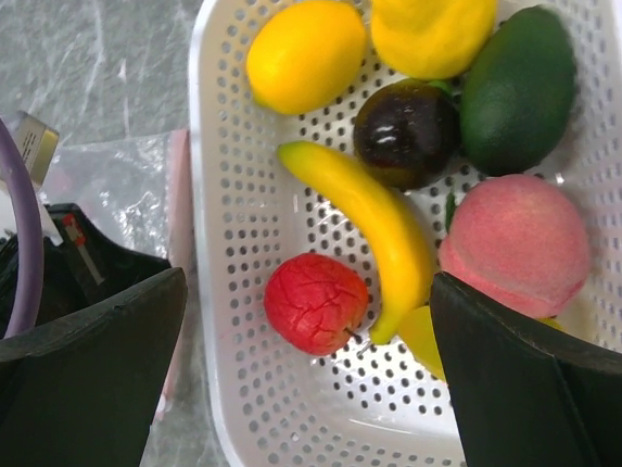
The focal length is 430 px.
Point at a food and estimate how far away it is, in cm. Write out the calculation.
Pixel: (305, 55)
Endpoints: (247, 75), (366, 37)
Apparent size = √((366 - 247)² + (75 - 37)²) = 125 px
Physical size ≈ 8.4 cm
Distance = focal length · physical size / apparent size = 430 · 8.4 / 125 = 28.9 cm
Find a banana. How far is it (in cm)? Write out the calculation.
Pixel: (337, 175)
Endpoints: (326, 147), (409, 312)
Apparent size = √((409 - 326)² + (312 - 147)²) = 185 px
Physical size ≈ 12.4 cm
Distance = focal length · physical size / apparent size = 430 · 12.4 / 185 = 28.8 cm
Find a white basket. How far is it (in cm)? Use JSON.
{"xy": [341, 419], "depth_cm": 31.5}
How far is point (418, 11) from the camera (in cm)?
22.9
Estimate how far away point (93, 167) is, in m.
0.45
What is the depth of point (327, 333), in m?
0.27
